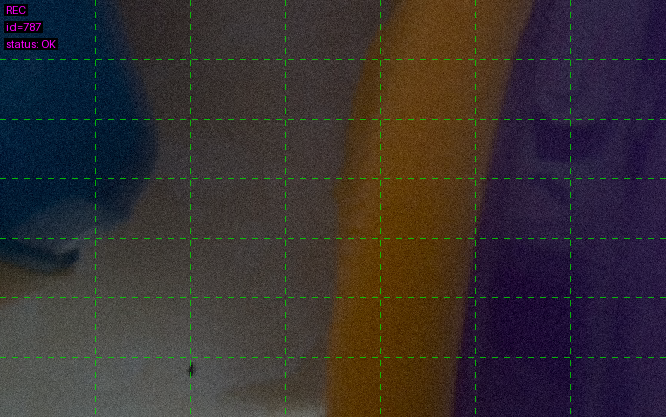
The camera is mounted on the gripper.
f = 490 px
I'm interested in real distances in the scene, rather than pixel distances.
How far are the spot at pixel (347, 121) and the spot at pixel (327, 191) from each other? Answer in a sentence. A straight line from the spot at pixel (347, 121) to the spot at pixel (327, 191) would be 17 millimeters long.
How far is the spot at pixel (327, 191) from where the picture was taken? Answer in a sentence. The distance from the camera to the spot at pixel (327, 191) is 125 millimeters.
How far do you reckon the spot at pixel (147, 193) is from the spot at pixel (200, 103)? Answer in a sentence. A straight line from the spot at pixel (147, 193) to the spot at pixel (200, 103) would be 24 millimeters long.
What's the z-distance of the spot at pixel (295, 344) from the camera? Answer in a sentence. Looking through the camera, the spot at pixel (295, 344) is about 129 millimeters away.
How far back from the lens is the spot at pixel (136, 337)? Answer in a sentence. The z-distance from the camera to the spot at pixel (136, 337) is 127 millimeters.
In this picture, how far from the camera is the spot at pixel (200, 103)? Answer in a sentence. The camera is separated from the spot at pixel (200, 103) by 122 millimeters.
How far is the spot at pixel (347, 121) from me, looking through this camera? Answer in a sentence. From where the picture was taken, the spot at pixel (347, 121) is about 123 millimeters away.
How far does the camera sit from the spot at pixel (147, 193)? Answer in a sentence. The distance from the camera to the spot at pixel (147, 193) comes out to 123 millimeters.
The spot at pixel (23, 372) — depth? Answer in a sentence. The distance from the camera to the spot at pixel (23, 372) is 127 millimeters.
